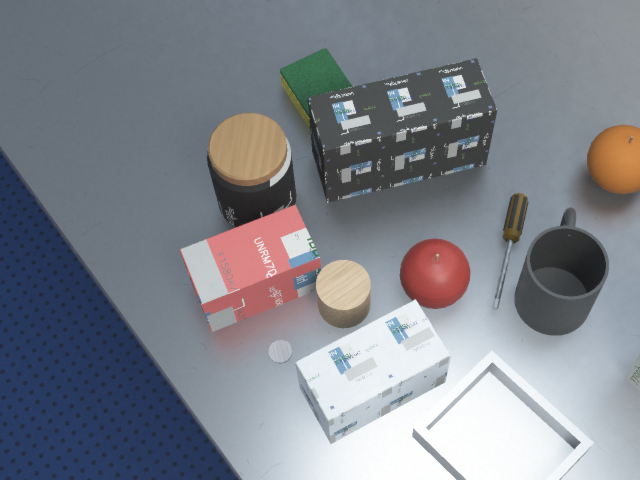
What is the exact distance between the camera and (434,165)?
1.075 m

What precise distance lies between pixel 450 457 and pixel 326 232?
26.8cm

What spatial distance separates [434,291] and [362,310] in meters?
0.072

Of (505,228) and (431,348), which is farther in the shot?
(505,228)

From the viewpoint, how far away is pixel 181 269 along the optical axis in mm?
1063

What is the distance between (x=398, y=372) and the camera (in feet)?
3.040

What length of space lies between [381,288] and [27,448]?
3.098ft

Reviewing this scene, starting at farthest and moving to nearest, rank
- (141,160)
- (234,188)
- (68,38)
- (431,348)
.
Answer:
(68,38) > (141,160) > (234,188) > (431,348)

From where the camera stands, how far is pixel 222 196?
1.027 meters

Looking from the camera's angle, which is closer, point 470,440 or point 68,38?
point 470,440

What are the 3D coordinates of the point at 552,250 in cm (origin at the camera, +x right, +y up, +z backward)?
(22.3, -1.0, -100.9)

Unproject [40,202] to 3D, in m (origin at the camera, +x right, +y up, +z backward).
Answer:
(-0.293, 0.039, -1.105)

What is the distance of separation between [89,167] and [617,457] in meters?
0.608

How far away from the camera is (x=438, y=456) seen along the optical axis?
3.118 feet

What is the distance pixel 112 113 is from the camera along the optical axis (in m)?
1.150

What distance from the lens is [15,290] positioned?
188.3 centimetres

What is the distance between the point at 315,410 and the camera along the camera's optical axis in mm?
964
